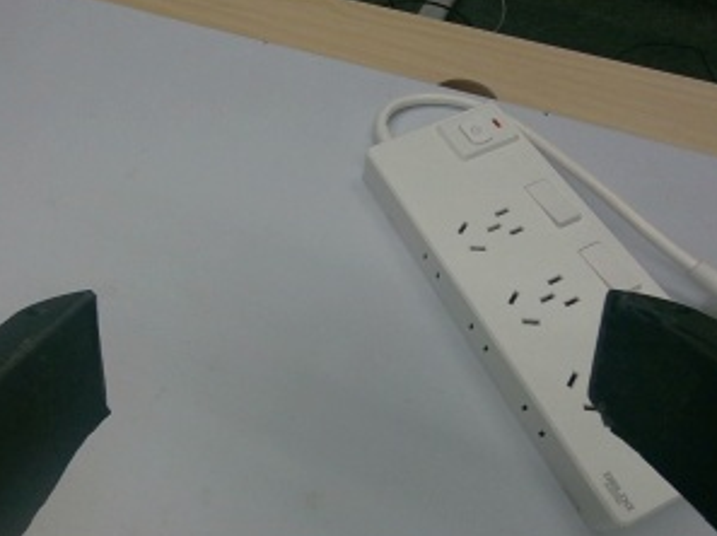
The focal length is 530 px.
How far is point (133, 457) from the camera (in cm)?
24.3
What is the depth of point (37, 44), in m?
0.40
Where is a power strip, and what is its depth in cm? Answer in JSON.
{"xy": [520, 254], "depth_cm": 25.6}
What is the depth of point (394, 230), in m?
0.30
